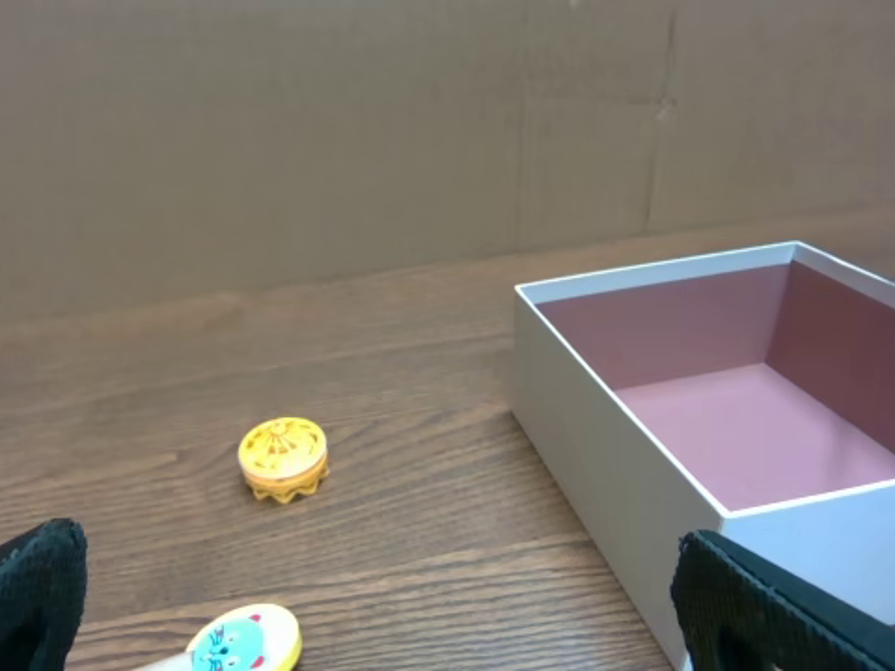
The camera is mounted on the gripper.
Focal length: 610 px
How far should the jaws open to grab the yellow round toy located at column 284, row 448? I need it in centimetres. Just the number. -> 4.9
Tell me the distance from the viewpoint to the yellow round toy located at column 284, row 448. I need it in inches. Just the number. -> 13.7
